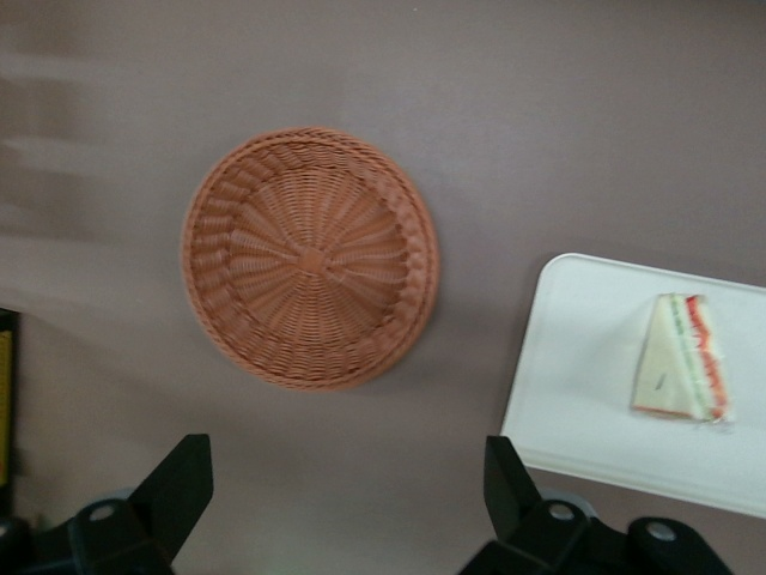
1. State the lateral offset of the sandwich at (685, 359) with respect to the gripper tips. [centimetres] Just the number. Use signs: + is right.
32.2
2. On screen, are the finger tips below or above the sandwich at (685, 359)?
below
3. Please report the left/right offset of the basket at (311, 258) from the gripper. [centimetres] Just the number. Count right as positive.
-7.4
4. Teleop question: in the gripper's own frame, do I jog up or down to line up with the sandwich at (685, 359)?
down
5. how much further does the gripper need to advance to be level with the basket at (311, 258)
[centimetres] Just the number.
39.7
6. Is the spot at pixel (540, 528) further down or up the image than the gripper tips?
down
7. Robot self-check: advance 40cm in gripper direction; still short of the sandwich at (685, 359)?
nope
